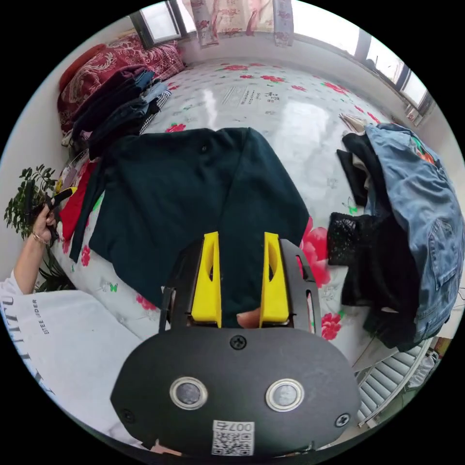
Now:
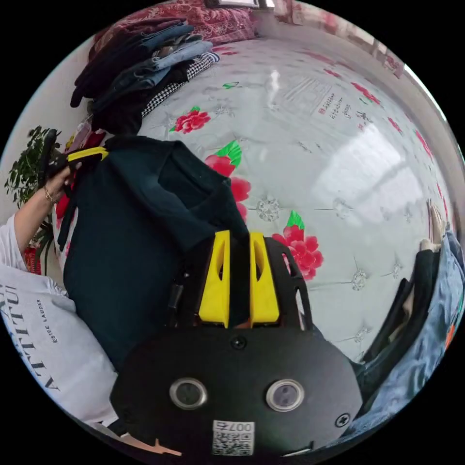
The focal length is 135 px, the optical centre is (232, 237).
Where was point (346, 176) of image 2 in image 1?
[266, 128]
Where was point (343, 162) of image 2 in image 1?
[262, 123]
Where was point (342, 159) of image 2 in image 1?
[261, 122]
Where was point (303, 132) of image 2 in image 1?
[234, 119]
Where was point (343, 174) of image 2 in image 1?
[264, 128]
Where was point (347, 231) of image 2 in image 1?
[277, 149]
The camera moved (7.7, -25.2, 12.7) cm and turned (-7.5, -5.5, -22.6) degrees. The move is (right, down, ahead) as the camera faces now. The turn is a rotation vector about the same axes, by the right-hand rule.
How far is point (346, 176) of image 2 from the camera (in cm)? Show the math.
In image 1: (266, 128)
Lens distortion: too large to triangulate
Depth by eye ≈ 22.4 cm
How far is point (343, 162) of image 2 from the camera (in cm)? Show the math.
In image 1: (262, 123)
Lens distortion: too large to triangulate
Depth by eye ≈ 22.7 cm
